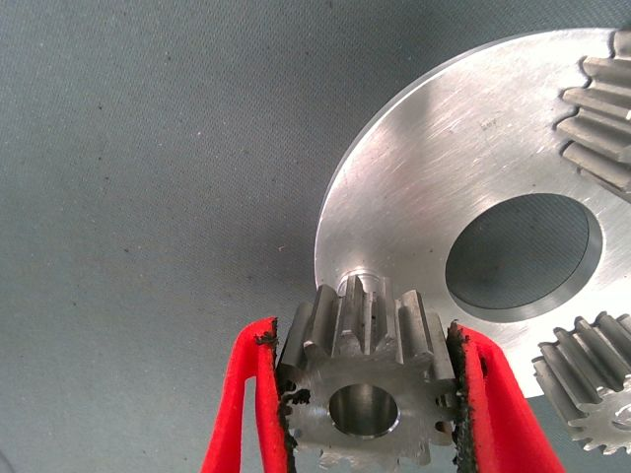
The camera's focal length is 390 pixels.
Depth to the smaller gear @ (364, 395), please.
86 millimetres.
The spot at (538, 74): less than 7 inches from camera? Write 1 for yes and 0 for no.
1
